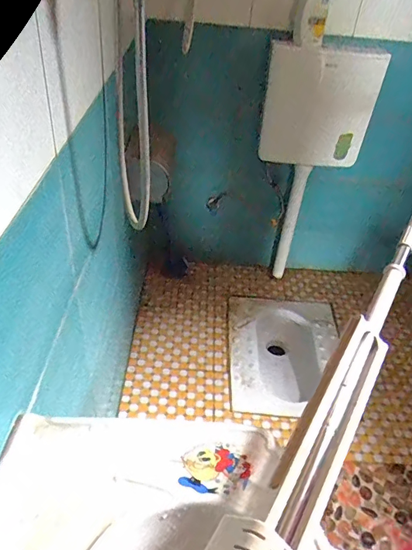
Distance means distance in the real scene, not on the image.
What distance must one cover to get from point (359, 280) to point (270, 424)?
872 millimetres

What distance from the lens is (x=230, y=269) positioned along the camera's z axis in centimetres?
199.4

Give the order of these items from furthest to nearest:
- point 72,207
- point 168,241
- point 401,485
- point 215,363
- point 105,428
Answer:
point 168,241 > point 215,363 > point 401,485 > point 72,207 > point 105,428

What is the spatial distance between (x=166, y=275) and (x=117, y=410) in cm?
66.1

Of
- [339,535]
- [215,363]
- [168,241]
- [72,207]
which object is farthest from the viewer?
[168,241]

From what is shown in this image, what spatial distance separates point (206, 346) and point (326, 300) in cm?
61.1

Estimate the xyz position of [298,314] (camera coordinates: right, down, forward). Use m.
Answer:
(0.386, 0.163, 1.849)

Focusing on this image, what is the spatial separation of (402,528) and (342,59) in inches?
56.63

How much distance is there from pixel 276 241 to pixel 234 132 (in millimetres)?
511

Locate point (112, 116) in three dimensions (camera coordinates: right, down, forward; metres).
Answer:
(-0.189, -0.320, 0.892)

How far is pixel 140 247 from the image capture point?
5.939 ft

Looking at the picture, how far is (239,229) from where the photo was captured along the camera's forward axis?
2.014 m

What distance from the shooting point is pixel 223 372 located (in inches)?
61.27

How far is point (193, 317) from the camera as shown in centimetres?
175.9

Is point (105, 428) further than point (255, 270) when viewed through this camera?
No

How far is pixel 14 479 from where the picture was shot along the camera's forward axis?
0.484 metres

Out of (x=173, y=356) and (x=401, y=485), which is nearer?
(x=401, y=485)

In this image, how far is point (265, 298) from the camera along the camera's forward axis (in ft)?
6.240

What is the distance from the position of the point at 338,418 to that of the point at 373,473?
0.927 metres

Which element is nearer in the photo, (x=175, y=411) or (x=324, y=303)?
(x=175, y=411)

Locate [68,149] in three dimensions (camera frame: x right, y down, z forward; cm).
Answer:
(-21.4, -19.4, 68.3)

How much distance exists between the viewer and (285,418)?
142.0 cm

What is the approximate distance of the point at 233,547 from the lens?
0.370 m
